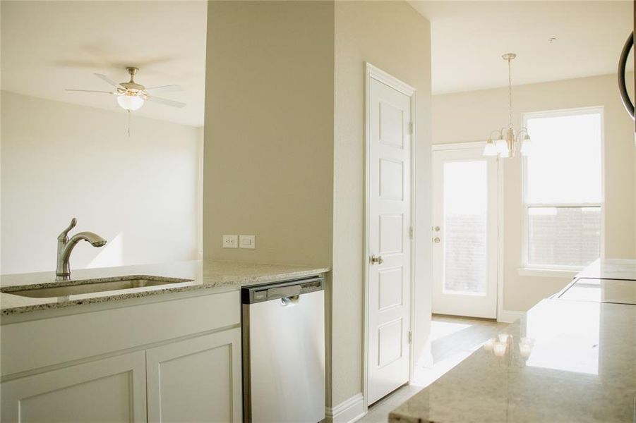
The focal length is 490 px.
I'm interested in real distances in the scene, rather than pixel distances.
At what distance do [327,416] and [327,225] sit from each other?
112 centimetres

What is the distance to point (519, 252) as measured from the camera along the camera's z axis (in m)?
5.88

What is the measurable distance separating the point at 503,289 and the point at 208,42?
450 cm

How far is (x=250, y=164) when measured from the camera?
3.20 metres

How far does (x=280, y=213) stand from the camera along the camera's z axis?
10.1ft

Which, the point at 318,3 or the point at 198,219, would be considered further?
the point at 198,219

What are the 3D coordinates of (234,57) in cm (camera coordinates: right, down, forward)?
(-56, -104, 331)

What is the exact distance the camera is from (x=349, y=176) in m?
3.05

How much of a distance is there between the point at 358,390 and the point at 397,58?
238 cm

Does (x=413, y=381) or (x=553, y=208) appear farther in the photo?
(x=553, y=208)

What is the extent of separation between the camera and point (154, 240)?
792 cm

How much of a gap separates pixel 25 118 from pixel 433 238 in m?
5.53

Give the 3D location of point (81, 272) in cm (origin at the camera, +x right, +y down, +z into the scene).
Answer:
(-125, 32, 257)

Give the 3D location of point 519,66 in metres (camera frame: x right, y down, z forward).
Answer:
(2.15, -1.54, 5.20)

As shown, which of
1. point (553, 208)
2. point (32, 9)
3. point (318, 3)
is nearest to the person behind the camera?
point (318, 3)

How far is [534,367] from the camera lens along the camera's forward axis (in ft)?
2.55

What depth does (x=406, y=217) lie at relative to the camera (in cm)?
374

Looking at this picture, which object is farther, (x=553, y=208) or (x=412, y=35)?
(x=553, y=208)

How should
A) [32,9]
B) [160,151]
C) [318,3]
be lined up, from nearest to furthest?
1. [318,3]
2. [32,9]
3. [160,151]

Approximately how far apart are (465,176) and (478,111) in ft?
2.74

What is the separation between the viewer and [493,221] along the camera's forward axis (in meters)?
6.04

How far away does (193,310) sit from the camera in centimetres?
211

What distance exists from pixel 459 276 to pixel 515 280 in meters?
0.68
